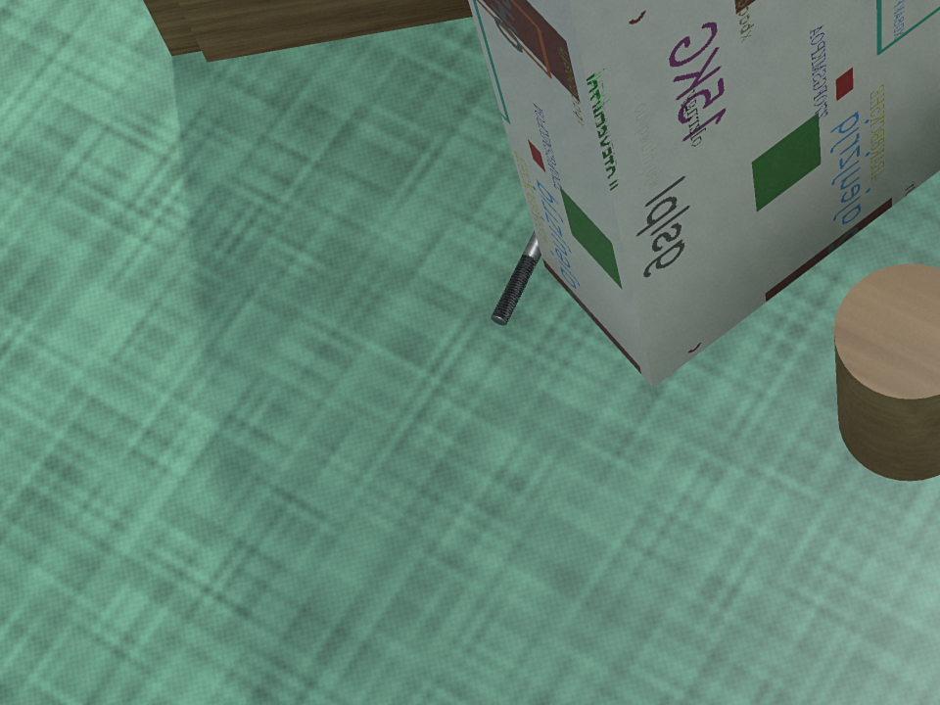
Is it the case that the point at <827, 59> is closer to the camera than the point at <143, 364>? Yes or no?
Yes
distance from camera to the point at <566, 292>?
0.511 m
what depth is the point at <597, 328> at
0.506 m
What's the z-distance of the point at <914, 320> from the camera?
0.449 m
What's the distance between the point at <827, 59> and the point at <896, 224>?
0.079 m
